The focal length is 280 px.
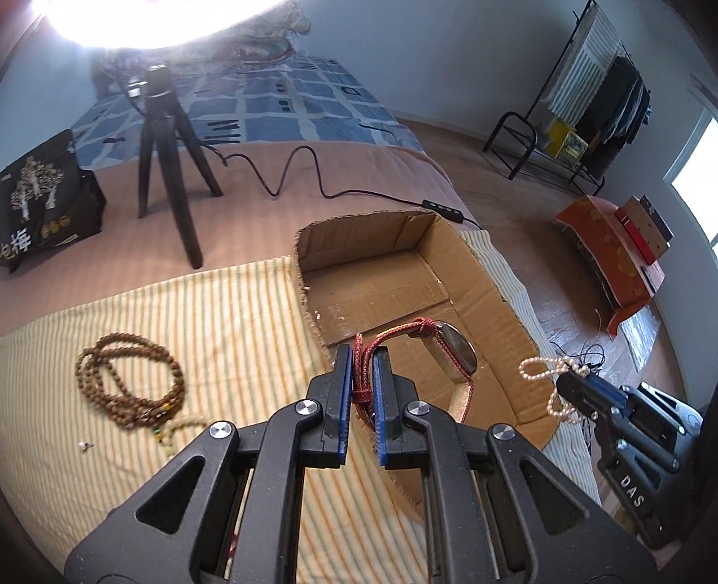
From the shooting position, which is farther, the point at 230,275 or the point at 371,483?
the point at 230,275

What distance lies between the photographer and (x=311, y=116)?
54.0 cm

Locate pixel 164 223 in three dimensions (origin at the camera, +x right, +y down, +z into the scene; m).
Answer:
(-0.238, -0.073, 0.271)

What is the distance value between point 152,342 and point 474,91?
2.073 m

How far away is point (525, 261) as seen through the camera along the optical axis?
1.003m

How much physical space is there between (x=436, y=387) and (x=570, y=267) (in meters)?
1.360

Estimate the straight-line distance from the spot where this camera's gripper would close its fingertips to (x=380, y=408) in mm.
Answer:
55

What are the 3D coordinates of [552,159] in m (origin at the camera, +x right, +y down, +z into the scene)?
(1.394, -0.896, 1.498)

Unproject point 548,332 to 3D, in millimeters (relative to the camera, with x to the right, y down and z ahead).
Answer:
(675, 176, 812)

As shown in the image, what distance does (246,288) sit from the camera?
0.250 meters

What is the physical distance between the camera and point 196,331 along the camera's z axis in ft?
0.697

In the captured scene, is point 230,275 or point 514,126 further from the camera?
point 514,126

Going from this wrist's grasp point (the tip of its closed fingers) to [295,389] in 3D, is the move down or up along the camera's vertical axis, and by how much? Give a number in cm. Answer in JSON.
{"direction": "down", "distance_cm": 5.1}

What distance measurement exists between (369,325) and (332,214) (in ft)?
0.524

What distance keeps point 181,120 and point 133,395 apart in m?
0.252

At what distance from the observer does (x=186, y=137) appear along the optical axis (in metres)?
0.211

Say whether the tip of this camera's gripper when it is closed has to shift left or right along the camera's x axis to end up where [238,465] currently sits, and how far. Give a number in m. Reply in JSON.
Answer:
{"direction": "left", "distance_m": 0.033}

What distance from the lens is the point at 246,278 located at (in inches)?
10.08

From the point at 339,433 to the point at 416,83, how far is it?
1.831 m

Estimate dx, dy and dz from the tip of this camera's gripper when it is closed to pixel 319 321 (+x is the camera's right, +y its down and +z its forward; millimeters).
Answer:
(-36, 0, 115)

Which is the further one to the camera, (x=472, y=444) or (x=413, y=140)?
(x=413, y=140)

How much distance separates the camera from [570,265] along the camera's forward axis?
3.722ft

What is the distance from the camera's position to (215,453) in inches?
2.04

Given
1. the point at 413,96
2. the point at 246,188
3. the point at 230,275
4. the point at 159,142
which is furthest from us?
the point at 413,96

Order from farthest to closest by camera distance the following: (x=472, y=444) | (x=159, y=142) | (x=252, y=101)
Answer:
(x=252, y=101), (x=159, y=142), (x=472, y=444)

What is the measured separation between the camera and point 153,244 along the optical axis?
25.2 centimetres

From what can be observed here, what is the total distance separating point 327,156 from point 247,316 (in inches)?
12.02
